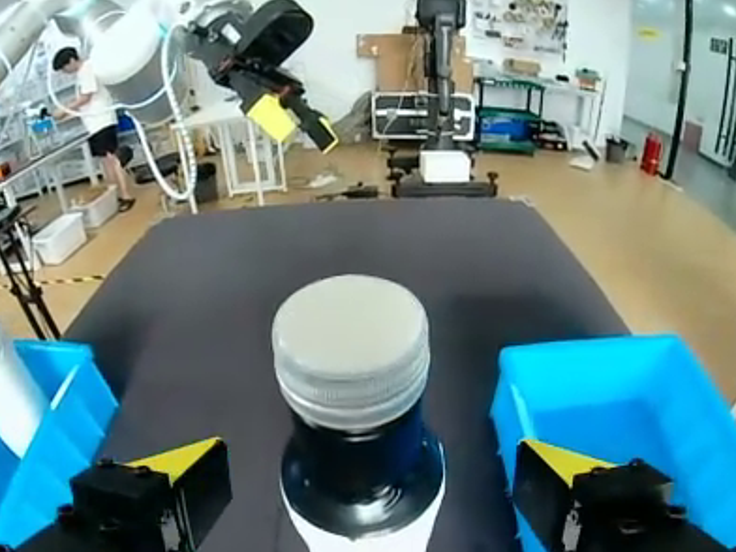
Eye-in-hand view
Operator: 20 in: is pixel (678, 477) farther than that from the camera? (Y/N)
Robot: N
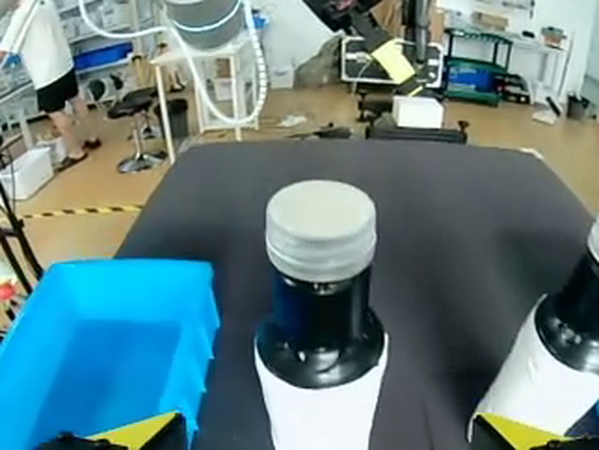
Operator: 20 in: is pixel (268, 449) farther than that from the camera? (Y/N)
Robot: N
